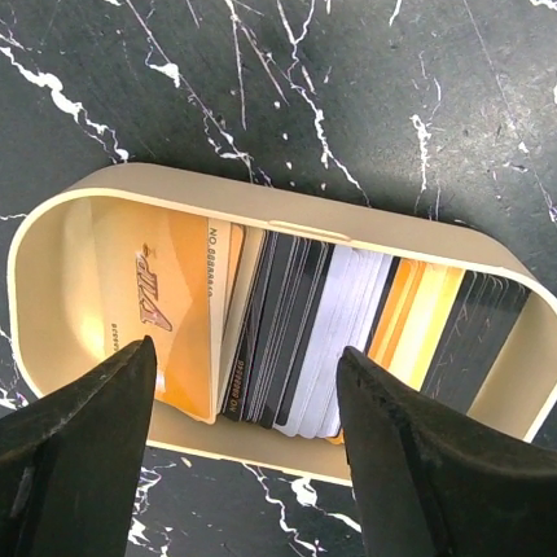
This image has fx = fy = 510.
Q: Estimate how far the tan tray at pixel (53, 270) sits to the left or right of the gripper tips. Round it. Don't use digits.
A: left: seven centimetres
Q: Estimate how far the gold VIP card at pixel (150, 248) sits to the left or right of the gripper tips. Round it. Don't use digits.
A: left: three centimetres
Q: Estimate how much forward motion is left before the fingertips draw even with the gold VIP card at pixel (150, 248). Round it. Don't use digits.
A: four centimetres
